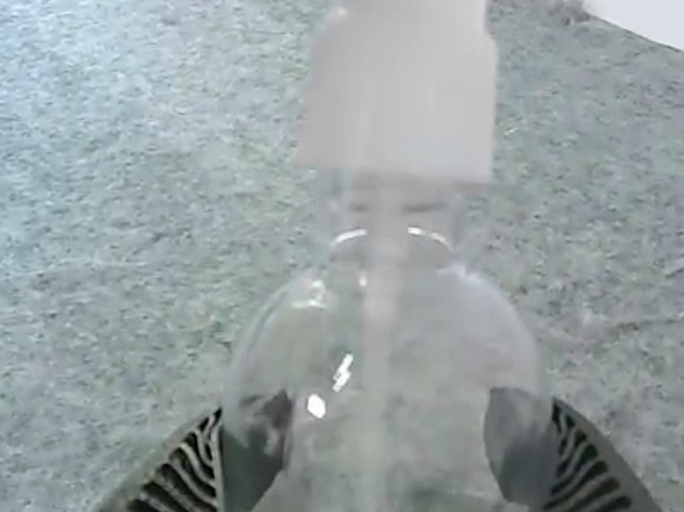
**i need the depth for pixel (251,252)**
Around 0.328 m

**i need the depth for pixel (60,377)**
Around 0.292 m

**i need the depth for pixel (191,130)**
Around 0.390 m

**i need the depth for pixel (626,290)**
Around 0.300 m

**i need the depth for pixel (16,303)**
Around 0.318 m

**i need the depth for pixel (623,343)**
Around 0.282 m

